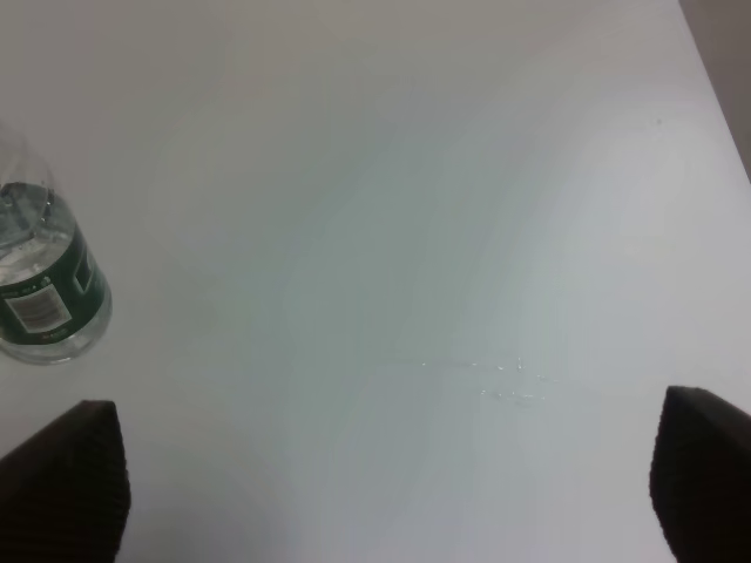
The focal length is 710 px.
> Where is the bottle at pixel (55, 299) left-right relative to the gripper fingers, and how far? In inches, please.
Close to 5.7in to the left.
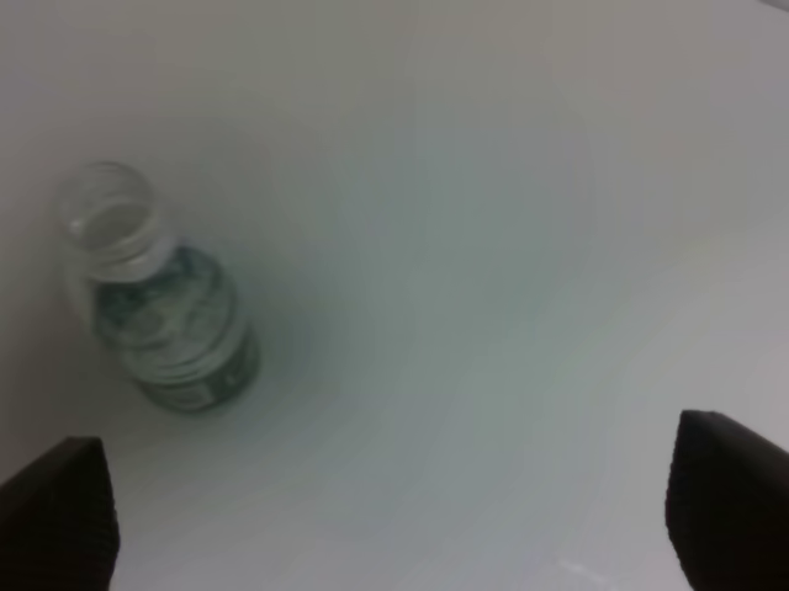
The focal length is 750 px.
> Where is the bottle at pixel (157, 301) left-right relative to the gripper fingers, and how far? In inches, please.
Close to 3.2in to the left.
